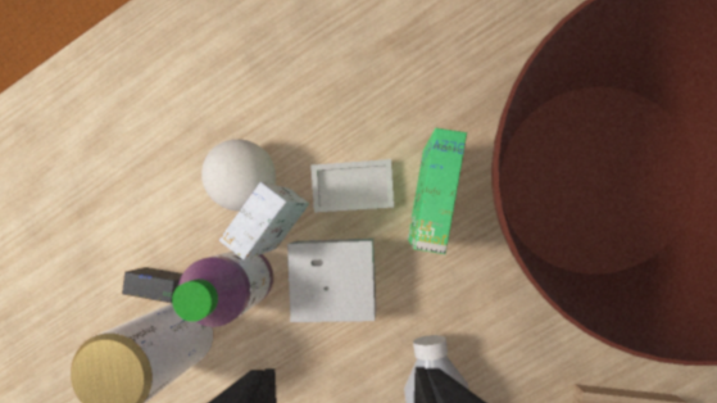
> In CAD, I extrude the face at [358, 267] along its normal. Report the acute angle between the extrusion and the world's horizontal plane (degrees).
90
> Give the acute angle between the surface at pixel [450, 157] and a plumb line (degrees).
90
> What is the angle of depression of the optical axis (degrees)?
86
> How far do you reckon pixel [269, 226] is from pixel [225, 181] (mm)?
65
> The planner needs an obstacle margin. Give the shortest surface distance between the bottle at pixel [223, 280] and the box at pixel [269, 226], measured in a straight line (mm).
13
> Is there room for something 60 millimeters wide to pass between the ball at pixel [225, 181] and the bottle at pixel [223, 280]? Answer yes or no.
No.
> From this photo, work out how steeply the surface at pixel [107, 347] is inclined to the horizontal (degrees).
1
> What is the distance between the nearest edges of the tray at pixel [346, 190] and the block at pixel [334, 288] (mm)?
28
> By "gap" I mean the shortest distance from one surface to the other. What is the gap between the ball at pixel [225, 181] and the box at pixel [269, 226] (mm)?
5
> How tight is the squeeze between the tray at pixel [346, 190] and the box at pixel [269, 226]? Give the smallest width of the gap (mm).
6
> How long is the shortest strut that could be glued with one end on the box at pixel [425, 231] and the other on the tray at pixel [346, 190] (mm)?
19
